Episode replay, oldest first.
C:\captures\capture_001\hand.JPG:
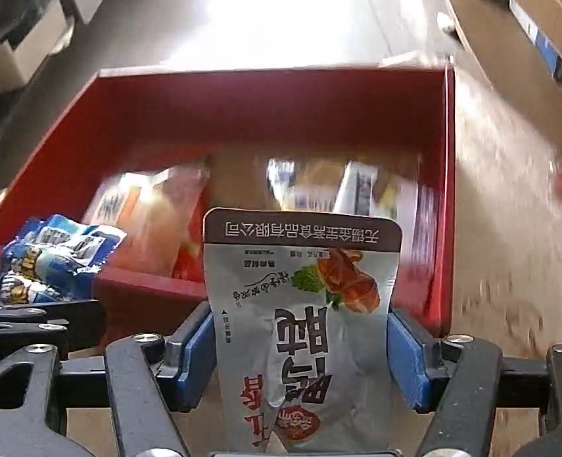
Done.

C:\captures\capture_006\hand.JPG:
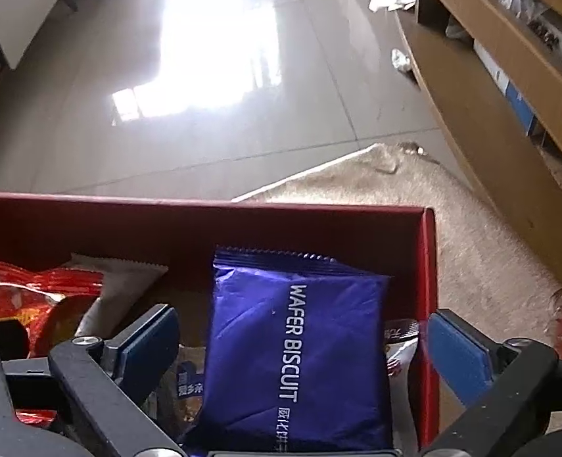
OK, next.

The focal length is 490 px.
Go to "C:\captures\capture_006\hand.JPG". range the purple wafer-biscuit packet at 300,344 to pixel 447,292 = 127 millimetres.
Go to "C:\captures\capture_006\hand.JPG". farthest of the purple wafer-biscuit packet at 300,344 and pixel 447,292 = Pixel 447,292.
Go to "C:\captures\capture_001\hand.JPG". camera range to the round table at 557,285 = 262 millimetres.
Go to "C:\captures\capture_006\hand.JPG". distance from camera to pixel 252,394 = 170 millimetres.
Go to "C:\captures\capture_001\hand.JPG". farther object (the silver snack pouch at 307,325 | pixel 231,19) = Pixel 231,19.
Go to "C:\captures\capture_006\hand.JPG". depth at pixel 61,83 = 1056 millimetres.
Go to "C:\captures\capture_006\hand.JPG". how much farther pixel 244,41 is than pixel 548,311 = 822 millimetres.
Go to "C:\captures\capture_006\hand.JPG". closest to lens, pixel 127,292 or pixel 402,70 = Pixel 127,292.
